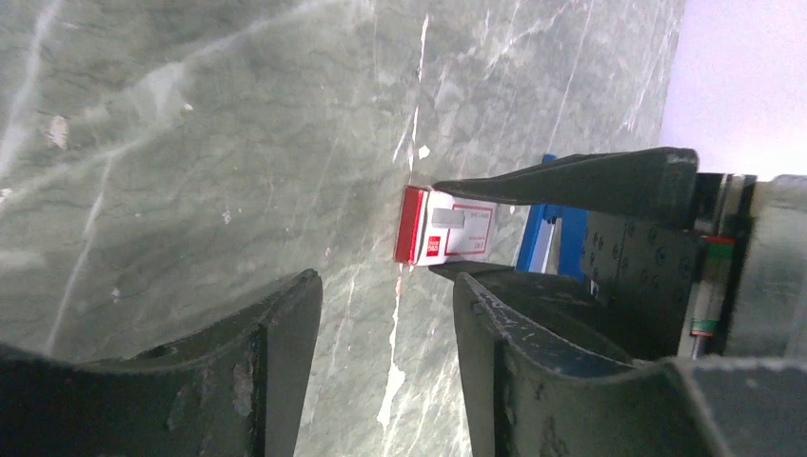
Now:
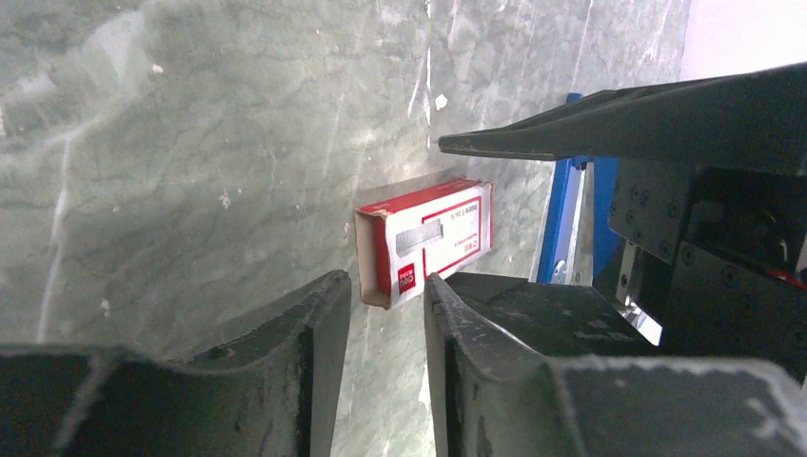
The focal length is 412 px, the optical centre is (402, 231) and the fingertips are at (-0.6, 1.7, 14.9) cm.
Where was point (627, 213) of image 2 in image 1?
[591, 255]
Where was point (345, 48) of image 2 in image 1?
[344, 101]
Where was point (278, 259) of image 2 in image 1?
[264, 272]
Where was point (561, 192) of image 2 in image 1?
[535, 227]
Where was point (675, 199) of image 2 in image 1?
[616, 244]
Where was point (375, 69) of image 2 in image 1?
[367, 120]
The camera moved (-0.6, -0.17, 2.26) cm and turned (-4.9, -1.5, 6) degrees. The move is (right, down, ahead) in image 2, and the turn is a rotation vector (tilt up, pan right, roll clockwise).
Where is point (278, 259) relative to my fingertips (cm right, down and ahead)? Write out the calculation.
In image 1: (264, 272)
Lens distortion: small
Without the rotation = (264, 272) rotated by (4.9, 1.5, -6) degrees = (280, 250)
Disparity in y = 250 − 259 = -9 px, too small to triangulate
Depth ≈ 13.1 cm
Right of the camera = (x − centre x) × depth ÷ focal length = (278 − 402) × 13.1 ÷ 412 = -3.9 cm
Down from the camera = (y − centre y) × depth ÷ focal length = (259 − 231) × 13.1 ÷ 412 = 0.9 cm
Offset = (right, down, depth) − fingertips = (-3.9, 0.9, 13.1) − (-0.6, 1.7, 14.9) = (-3.3, -0.8, -1.8) cm
Would the fingertips close on that exact spot? no
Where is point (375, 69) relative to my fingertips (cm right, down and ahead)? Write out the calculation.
In image 1: (367, 120)
Lens distortion: small, but the shift is too small to rely on once the turn is undone
Depth ≈ 14.9 cm
Right of the camera = (x − centre x) × depth ÷ focal length = (375 − 402) × 14.9 ÷ 412 = -1.0 cm
Down from the camera = (y − centre y) × depth ÷ focal length = (69 − 231) × 14.9 ÷ 412 = -5.9 cm
Offset = (right, down, depth) − fingertips = (-1.0, -5.9, 14.9) − (-0.6, 1.7, 14.9) = (-0.4, -7.6, 0.0) cm
Would the fingertips close on that exact spot? no
